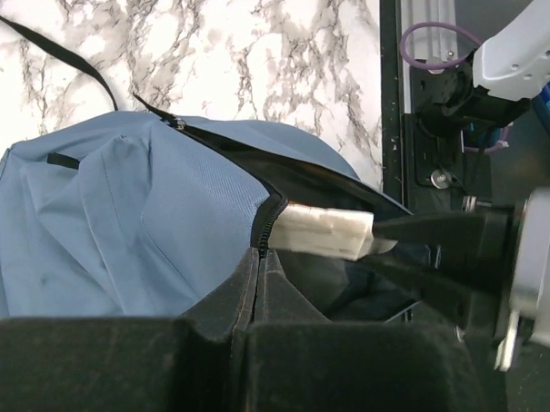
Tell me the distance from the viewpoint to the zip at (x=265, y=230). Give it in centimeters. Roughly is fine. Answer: 15
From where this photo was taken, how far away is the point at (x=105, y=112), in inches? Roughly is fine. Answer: 19
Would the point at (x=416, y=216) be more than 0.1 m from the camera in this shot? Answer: Yes.
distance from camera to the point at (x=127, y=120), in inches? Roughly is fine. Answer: 14
